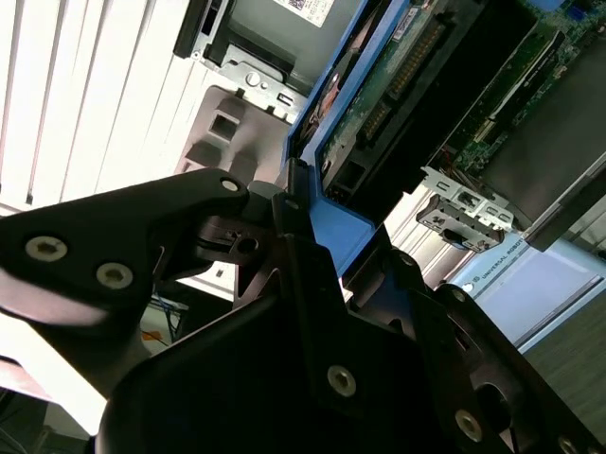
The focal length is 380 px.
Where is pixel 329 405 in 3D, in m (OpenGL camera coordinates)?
(0.005, -0.030, -0.062)

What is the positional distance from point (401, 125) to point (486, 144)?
38.4cm

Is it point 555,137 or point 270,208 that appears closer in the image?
point 270,208

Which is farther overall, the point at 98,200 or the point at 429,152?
the point at 429,152

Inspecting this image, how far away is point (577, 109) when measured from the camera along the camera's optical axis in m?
0.36

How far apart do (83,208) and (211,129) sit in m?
0.36

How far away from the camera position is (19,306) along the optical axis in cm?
6.4

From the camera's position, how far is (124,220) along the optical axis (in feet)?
0.27

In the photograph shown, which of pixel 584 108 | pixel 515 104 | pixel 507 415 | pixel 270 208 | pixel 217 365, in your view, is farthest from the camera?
pixel 515 104

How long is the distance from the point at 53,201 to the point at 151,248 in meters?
0.53

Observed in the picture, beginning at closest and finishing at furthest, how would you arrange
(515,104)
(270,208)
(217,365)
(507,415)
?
1. (217,365)
2. (507,415)
3. (270,208)
4. (515,104)

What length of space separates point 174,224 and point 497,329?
0.320 ft

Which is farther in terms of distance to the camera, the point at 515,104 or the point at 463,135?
the point at 515,104

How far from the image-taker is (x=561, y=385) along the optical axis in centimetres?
205.3

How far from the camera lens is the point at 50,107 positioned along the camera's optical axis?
0.44m

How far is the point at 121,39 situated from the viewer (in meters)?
0.41

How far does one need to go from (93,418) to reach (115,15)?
1.469 ft

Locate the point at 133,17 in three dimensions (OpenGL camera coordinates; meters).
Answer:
(-0.180, 0.221, -0.395)

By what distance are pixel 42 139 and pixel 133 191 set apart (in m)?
0.48

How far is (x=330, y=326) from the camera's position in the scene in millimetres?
77

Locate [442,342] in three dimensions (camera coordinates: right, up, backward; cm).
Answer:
(3.4, -2.8, -8.9)

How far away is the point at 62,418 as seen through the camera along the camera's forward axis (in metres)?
1.94

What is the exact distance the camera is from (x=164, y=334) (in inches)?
62.33
